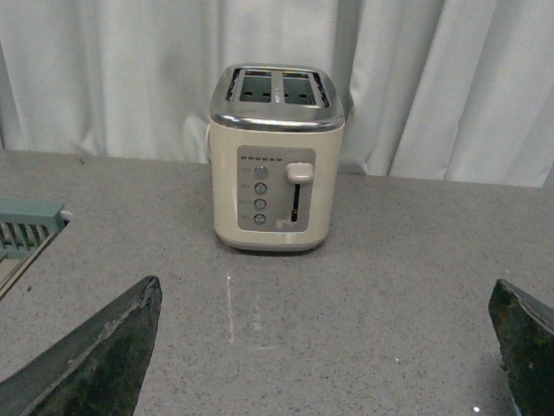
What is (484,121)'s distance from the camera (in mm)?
652

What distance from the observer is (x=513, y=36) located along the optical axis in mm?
583

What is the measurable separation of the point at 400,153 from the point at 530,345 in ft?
2.119

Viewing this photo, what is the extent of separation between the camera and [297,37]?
60.3cm

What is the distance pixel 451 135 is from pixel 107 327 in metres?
0.691

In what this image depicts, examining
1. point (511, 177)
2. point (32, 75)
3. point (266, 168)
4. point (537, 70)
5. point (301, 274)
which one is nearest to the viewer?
point (266, 168)

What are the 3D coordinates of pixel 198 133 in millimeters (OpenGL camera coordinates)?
(-139, 132, -713)

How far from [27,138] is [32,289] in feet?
1.272

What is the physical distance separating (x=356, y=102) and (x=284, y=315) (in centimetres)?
37.3

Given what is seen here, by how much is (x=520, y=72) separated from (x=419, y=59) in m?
0.157

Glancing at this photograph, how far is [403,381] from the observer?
360 millimetres

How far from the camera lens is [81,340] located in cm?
7.3

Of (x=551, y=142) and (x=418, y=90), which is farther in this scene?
(x=551, y=142)

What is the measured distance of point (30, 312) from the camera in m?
0.417

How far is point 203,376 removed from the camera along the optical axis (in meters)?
0.358

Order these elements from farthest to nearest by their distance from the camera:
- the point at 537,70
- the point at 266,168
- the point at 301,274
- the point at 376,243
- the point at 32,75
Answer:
the point at 32,75
the point at 537,70
the point at 376,243
the point at 301,274
the point at 266,168

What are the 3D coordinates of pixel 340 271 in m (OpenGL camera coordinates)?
(0.080, -0.079, -0.493)

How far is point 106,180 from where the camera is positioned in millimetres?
670

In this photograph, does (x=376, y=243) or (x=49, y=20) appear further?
(x=49, y=20)

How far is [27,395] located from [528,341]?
0.095 m

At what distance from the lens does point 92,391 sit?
0.231ft

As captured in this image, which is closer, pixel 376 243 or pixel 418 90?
pixel 376 243

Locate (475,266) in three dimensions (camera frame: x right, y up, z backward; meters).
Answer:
(0.263, -0.077, -0.515)
